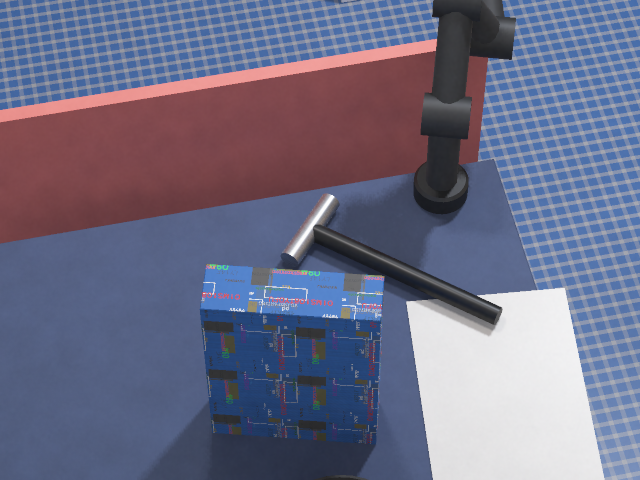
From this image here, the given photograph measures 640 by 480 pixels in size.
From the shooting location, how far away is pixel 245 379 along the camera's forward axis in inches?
89.45

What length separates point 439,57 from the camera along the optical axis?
95.79 inches

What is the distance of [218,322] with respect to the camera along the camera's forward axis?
7.135 feet

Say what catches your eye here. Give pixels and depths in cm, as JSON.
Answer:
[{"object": "box", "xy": [293, 352], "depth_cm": 221.4}]

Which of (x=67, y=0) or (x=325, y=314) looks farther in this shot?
(x=67, y=0)

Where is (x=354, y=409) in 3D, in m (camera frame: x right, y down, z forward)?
(0.041, 0.202, 2.308)

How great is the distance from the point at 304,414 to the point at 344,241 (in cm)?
28.5

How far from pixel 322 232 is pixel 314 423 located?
0.967 feet

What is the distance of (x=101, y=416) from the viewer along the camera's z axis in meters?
2.399

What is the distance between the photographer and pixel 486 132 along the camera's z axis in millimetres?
3814

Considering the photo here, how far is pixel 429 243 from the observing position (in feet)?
8.356

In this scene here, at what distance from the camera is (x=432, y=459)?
2.359 m

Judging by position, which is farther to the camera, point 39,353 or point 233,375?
point 39,353

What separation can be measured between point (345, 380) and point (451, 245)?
360 millimetres

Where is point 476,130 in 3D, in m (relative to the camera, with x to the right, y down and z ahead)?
(0.221, -0.154, 2.729)

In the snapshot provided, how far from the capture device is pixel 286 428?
2359 millimetres

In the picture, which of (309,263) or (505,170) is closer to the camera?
(309,263)

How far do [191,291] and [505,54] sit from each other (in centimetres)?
50.8
